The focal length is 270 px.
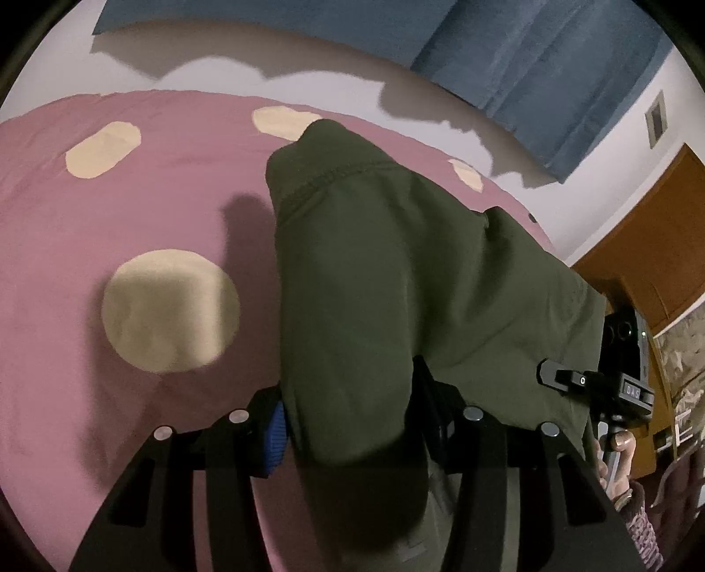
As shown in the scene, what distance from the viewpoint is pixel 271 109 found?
0.994 feet

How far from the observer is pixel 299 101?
486 millimetres

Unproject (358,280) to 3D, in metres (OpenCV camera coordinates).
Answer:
(0.001, -0.005, 0.103)

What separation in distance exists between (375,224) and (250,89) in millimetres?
565

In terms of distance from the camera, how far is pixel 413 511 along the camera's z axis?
0.070 metres

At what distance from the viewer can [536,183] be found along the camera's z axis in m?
0.866

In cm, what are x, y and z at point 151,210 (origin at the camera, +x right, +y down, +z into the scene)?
(-16.5, -6.7, 16.4)

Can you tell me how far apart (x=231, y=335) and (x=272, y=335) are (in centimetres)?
2.8

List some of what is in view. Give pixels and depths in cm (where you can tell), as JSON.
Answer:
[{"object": "blue curtain", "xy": [529, 66]}, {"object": "wooden door", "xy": [652, 242]}, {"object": "pink bed cover", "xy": [131, 197]}, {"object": "olive green garment", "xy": [397, 264], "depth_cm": 11.6}]

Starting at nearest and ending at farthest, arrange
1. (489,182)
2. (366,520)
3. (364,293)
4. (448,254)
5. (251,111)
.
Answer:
(366,520) < (364,293) < (448,254) < (251,111) < (489,182)

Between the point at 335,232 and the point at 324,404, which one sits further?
the point at 335,232

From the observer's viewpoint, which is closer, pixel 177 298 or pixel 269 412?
pixel 269 412

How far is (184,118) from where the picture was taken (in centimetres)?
22.6

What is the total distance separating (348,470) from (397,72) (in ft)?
2.282

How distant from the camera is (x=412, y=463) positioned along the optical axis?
0.080 metres

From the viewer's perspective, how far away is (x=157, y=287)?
143 mm

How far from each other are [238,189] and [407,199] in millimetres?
166

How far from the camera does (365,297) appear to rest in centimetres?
10.2
